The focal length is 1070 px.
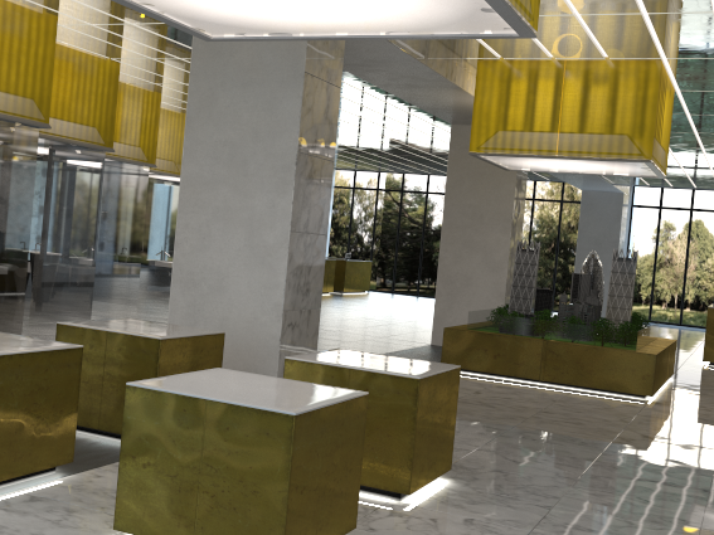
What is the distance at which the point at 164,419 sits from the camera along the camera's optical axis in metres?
7.38

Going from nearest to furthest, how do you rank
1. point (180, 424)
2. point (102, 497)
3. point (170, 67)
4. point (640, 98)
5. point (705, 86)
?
1. point (180, 424)
2. point (102, 497)
3. point (640, 98)
4. point (705, 86)
5. point (170, 67)

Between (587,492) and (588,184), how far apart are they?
33850 millimetres

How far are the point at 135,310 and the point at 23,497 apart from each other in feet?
64.6

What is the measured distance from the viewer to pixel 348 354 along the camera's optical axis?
11223 millimetres

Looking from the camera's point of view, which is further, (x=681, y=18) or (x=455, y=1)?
(x=681, y=18)

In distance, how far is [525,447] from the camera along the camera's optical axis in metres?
13.9

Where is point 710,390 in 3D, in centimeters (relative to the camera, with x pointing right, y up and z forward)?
(679, -243, 2361)

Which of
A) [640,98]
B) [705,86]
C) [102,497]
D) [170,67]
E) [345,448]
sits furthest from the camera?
[170,67]

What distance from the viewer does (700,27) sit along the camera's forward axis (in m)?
17.2

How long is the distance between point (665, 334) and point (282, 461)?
123 feet

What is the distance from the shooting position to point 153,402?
7.41 m

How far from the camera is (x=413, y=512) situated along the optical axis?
9729 mm

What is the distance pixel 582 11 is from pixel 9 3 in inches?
353

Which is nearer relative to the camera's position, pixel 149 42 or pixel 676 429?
pixel 676 429

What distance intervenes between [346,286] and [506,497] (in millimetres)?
38243

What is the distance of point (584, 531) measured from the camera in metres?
9.94

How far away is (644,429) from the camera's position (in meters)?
16.8

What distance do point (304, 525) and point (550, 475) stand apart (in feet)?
17.9

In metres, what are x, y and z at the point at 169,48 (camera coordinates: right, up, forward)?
(-3.75, 4.46, 21.51)

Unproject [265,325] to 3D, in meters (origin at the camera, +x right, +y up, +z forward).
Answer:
(-1.17, -0.73, 13.71)

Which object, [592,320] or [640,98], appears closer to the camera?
[640,98]

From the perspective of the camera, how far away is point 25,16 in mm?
17757
